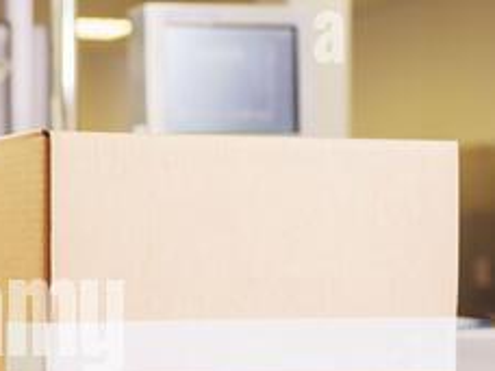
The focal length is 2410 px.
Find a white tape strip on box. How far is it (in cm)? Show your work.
Pixel: (229, 350)
Endpoints: (7, 354), (454, 346)
Apparent size = √((454 − 7)² + (354 − 346)²) = 447 px
Actual size ≈ 52.8 cm
Depth = focal length × actual size / apparent size = 2410 × 52.8 / 447 = 284.7 cm
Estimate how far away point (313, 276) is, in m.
2.862
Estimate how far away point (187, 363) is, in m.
2.828
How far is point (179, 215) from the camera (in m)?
2.817
